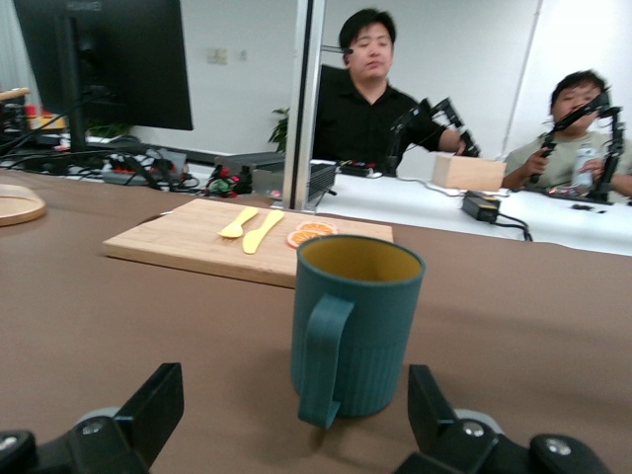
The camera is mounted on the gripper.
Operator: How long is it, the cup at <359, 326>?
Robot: ~11.9 cm
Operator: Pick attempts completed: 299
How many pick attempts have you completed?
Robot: 299 pick attempts.
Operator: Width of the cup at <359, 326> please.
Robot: ~7.2 cm
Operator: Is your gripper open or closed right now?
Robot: It is open.
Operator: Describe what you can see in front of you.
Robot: A teal mug stands on a brown table, with a wooden board behind it holding two yellow utensils and what look like orange slices. Further back, two people sit at a white table with black robotic arms, and there is a dark monitor and a tangle of cables on the left.
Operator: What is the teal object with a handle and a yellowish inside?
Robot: It is a mug.
